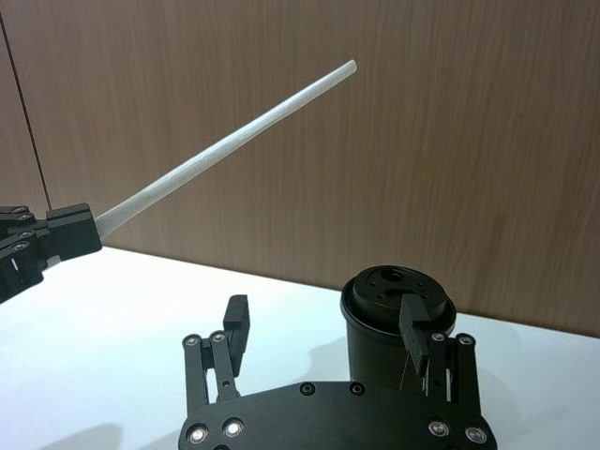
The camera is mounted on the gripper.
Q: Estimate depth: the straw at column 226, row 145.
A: I'd estimate 19.8 cm.
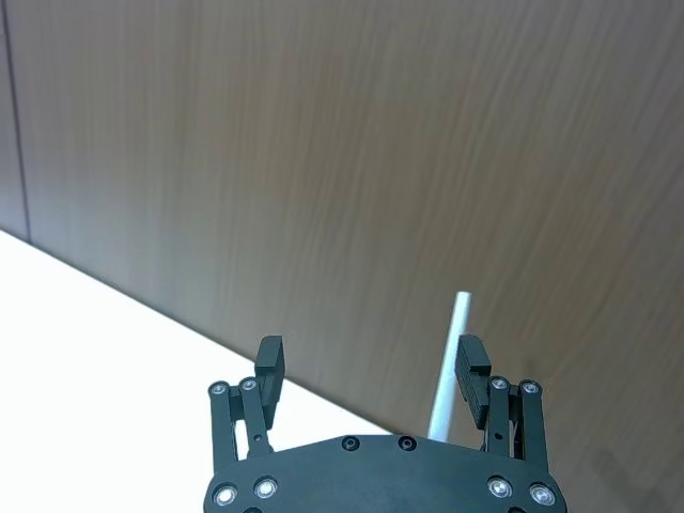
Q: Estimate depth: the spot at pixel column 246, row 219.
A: I'd estimate 39.6 cm.
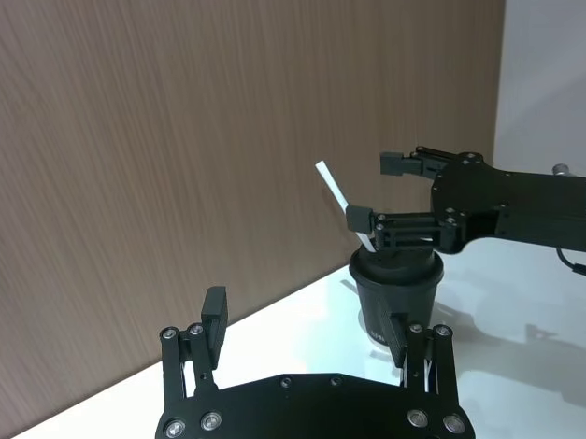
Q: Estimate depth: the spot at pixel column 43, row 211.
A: I'd estimate 31.7 cm.
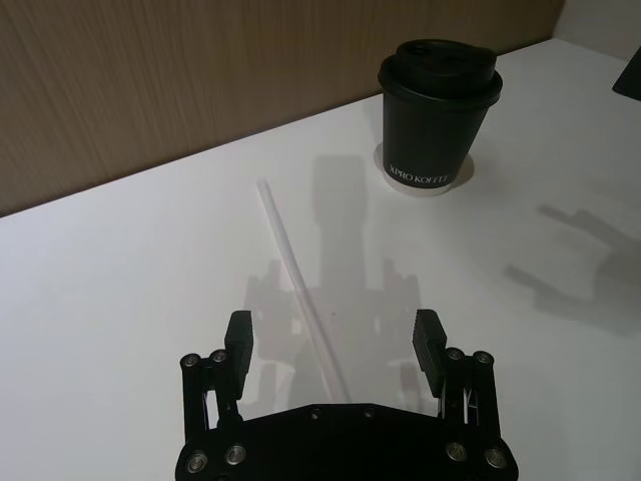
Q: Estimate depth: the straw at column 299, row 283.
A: I'd estimate 27.9 cm.
